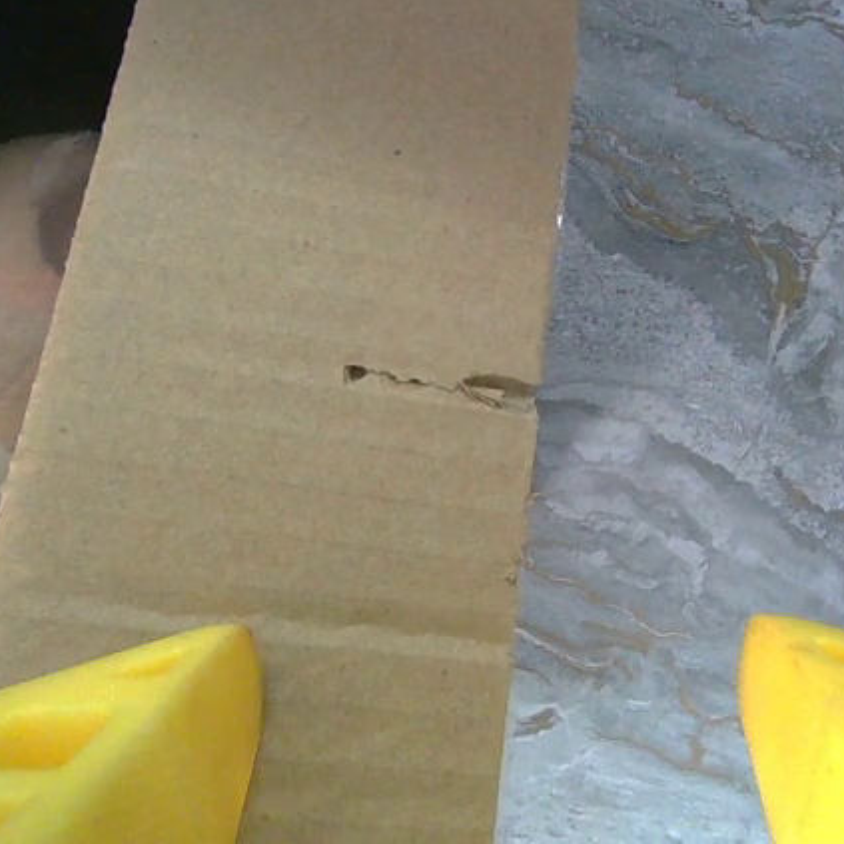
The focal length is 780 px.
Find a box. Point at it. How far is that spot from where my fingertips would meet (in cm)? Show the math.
Where the fingertips would meet: at (500, 661), depth ≈ 9.3 cm
Box: at (278, 435), depth ≈ 9.9 cm
Forward = object depth - fingertip depth = 9.9 - 9.3 = 0.6 cm
Right of the fingertips ≈ -2.8 cm
Down from the fingertips ≈ -2.7 cm
Total distance = √(forward² + right² + down²) = √(0.6² + (-2.8)² + (-2.7)²) = 3.9 cm
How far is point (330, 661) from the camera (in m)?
0.094
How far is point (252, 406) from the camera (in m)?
0.099
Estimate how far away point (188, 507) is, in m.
0.095
